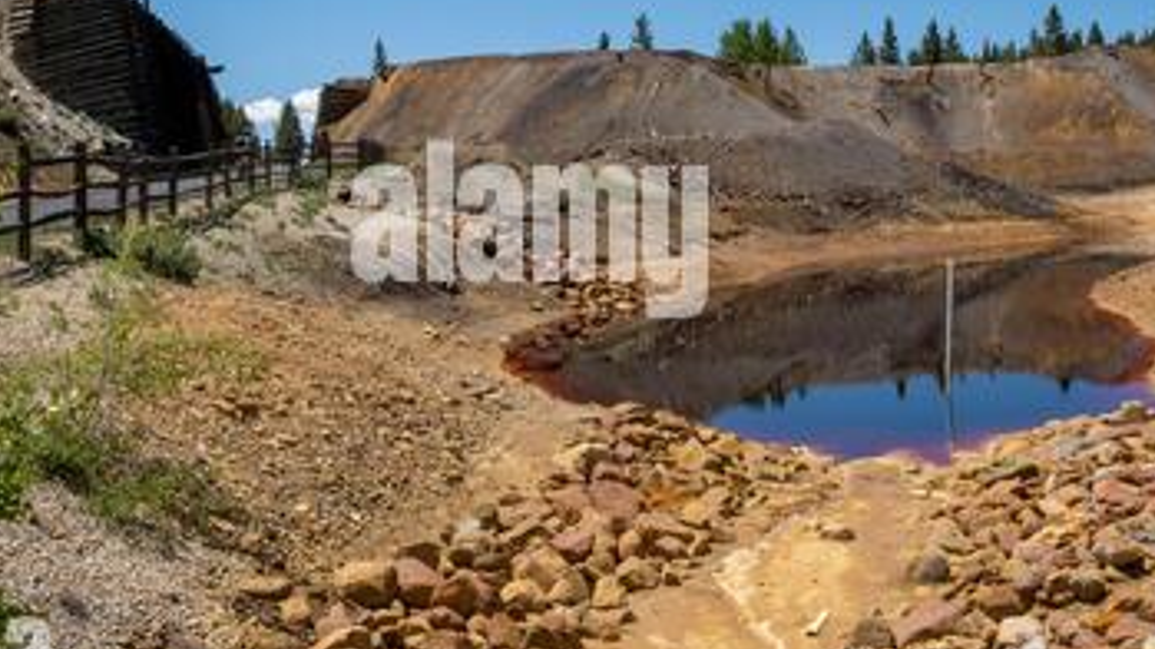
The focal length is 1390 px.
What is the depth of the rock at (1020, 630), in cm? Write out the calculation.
Opposite edges: (996, 634), (1044, 628)
Physical size ≈ 38.0 cm
Apparent size = √((1044 − 996)² + (634 − 628)²) = 48 px
Depth = focal length × physical size ÷ apparent size = 1390 × 38.0 ÷ 48 = 1100.4 cm
